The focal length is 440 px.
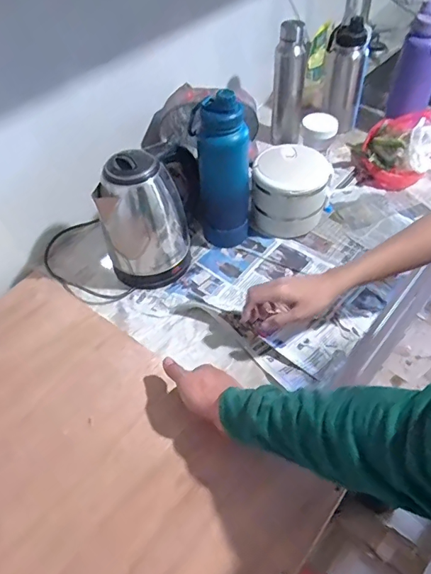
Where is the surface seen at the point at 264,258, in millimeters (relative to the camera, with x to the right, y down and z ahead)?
(95, -56, 875)

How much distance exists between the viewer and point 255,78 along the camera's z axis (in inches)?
47.01

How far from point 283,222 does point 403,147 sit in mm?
351

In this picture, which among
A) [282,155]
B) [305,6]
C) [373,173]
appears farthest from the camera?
[305,6]

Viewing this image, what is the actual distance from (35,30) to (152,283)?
616mm

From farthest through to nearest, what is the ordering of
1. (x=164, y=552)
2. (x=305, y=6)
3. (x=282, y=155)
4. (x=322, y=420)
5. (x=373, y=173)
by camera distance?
(x=305, y=6) → (x=373, y=173) → (x=282, y=155) → (x=164, y=552) → (x=322, y=420)

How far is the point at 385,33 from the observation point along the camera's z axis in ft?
5.22

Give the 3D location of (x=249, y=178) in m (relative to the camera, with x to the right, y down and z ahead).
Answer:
(0.067, -0.211, 0.869)

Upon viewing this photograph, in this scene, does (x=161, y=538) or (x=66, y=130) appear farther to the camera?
(x=66, y=130)

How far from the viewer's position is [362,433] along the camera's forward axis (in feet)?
1.37

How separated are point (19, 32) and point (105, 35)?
0.614ft

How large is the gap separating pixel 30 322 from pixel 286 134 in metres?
0.77

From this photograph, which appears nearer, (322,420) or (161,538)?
(322,420)

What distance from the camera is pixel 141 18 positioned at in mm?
1034

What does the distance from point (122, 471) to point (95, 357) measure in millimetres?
197

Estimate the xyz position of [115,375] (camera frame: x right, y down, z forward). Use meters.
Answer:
(-0.154, 0.138, 0.689)

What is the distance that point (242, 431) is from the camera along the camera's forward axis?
534 mm

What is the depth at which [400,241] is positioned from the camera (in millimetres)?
662

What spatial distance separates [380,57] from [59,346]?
4.703 ft

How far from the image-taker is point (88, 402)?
654 millimetres

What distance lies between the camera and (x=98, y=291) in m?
0.83

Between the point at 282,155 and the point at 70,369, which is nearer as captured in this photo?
the point at 70,369

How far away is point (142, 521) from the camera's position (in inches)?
21.05
